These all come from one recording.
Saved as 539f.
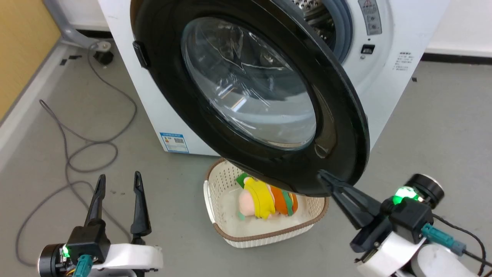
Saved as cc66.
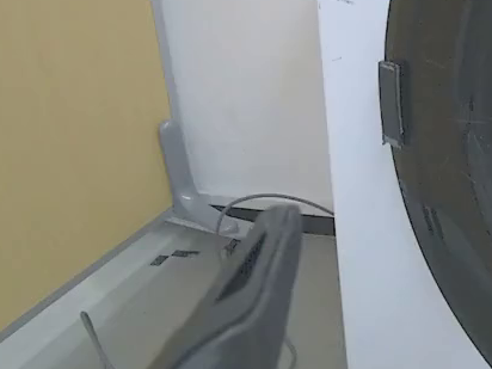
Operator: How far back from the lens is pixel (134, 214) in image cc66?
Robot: about 45.1 inches
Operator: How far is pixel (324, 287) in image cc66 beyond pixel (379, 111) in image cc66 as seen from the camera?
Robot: about 23.4 inches
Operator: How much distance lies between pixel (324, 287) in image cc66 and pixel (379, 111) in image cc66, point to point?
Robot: about 25.2 inches
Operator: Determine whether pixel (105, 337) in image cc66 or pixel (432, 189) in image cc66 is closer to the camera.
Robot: pixel (432, 189) in image cc66
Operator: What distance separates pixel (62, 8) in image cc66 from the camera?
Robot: about 38.3 inches
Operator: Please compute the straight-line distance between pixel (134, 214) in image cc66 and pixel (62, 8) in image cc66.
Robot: about 14.3 inches
